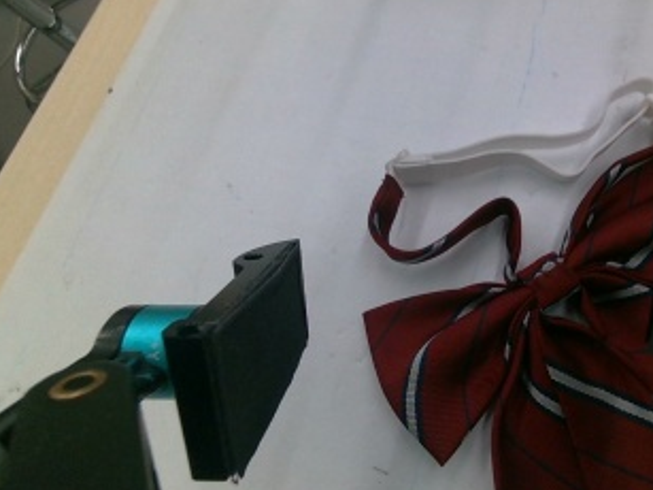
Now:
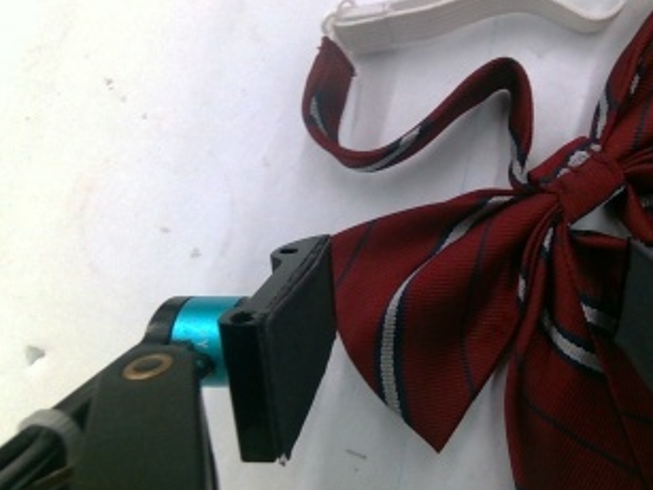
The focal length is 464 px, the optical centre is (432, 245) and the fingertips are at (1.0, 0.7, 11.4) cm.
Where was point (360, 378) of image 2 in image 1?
[391, 409]
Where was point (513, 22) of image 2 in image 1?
[514, 170]
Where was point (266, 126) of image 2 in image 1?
[338, 226]
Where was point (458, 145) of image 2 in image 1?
[471, 252]
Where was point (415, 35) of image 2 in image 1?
[447, 174]
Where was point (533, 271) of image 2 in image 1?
[516, 341]
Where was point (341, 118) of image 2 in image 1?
[391, 225]
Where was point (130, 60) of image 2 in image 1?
[246, 172]
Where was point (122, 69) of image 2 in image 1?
[240, 177]
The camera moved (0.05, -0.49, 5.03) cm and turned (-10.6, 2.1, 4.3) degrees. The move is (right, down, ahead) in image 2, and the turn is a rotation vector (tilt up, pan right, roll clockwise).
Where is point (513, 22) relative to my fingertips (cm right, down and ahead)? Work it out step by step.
In image 1: (514, 170)
Lens distortion: small
With the camera's turn undone = (514, 170) rotated by (10.6, -2.1, -4.3) degrees = (491, 73)
Disparity in y = 73 - 22 = 51 px
Pixels from centre = 73 - 245 = -172 px
Depth = (focal length * move down - pixels from centre * move ahead) / disparity = (464 * (-0.49) - (-172) * 5.03) / 51 = (-227.36 - (-865.16)) / 51 = 637.8 / 51 = 12.5 cm
Right of the camera = (x - centre x) * depth / focal length = (513 - 432) * 12.5 / 464 = 2.2 cm
Down from the camera = (y - centre y) * depth / focal length = (22 - 245) * 12.5 / 464 = -6.0 cm
From the fingertips = (right, down, depth) - fingertips = (2.2, -6.0, 12.5) - (1.0, 0.7, 11.4) = (1.2, -6.7, 1.1) cm
Would closing now pinch that exact spot? no
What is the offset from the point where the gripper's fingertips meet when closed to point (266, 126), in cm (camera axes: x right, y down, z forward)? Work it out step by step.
In image 1: (338, 226)
Lens distortion: small
With the camera's turn undone = (338, 226) rotated by (10.6, -2.1, -4.3) degrees = (313, 146)
Disparity in x = 313 - 266 = 47 px
Pixels from centre = 313 - 432 = -119 px
Depth = (focal length * move right - pixels from centre * move ahead) / disparity = (464 * 0.05 - (-119) * 5.03) / 47 = (23.2 - (-598.57)) / 47 = 621.77 / 47 = 13.2 cm
Right of the camera = (x - centre x) * depth / focal length = (266 - 432) * 13.2 / 464 = -4.7 cm
Down from the camera = (y - centre y) * depth / focal length = (126 - 245) * 13.2 / 464 = -3.4 cm
From the fingertips = (right, down, depth) - fingertips = (-4.7, -3.4, 13.2) - (1.0, 0.7, 11.4) = (-5.7, -4.1, 1.8) cm
Would closing now pinch that exact spot? no
